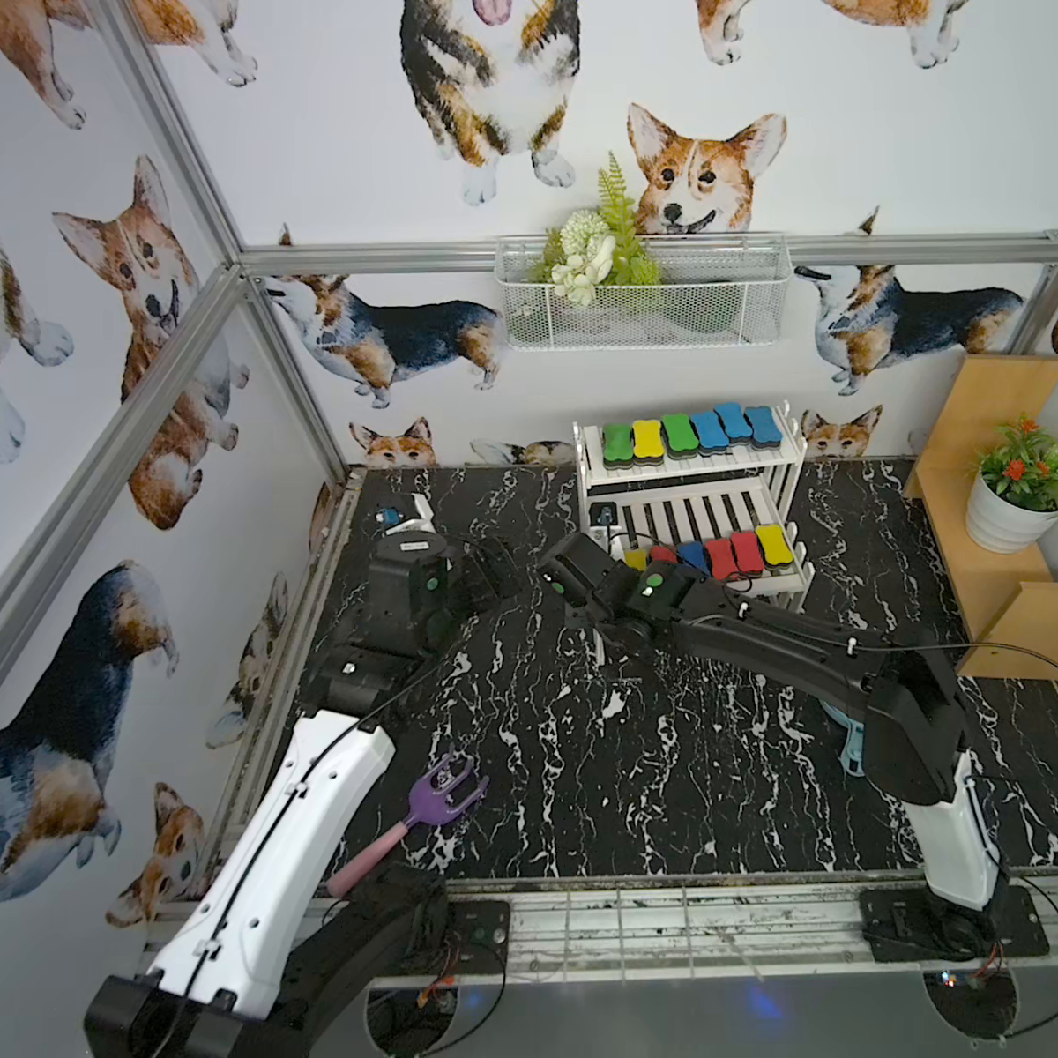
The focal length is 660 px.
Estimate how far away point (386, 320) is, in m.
1.038
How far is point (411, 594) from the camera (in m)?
0.538
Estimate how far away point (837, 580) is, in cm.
107.8
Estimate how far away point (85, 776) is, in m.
0.669
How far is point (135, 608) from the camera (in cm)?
74.2
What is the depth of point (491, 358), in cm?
109.8
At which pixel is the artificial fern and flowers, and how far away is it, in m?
(590, 252), 0.807 m
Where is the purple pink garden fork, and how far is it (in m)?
(431, 802), 0.852 m
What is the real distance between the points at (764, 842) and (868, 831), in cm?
13.3
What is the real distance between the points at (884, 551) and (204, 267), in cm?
111.1
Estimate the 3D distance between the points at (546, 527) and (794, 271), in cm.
57.6
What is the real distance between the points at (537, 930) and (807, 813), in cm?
35.9
